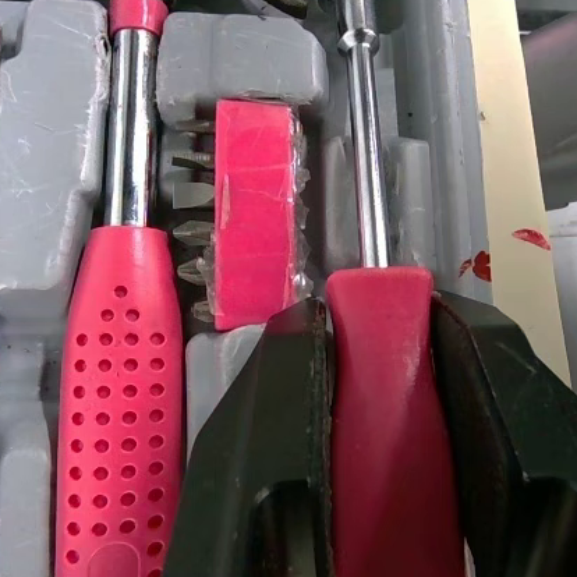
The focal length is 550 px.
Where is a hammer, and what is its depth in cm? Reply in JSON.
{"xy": [123, 343], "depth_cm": 9.8}
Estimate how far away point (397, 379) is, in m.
0.083
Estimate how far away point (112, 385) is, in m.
0.096
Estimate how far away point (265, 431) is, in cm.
6.3
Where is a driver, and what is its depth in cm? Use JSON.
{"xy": [381, 411], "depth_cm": 8.1}
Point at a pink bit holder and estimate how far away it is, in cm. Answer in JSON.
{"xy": [258, 222], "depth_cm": 10.7}
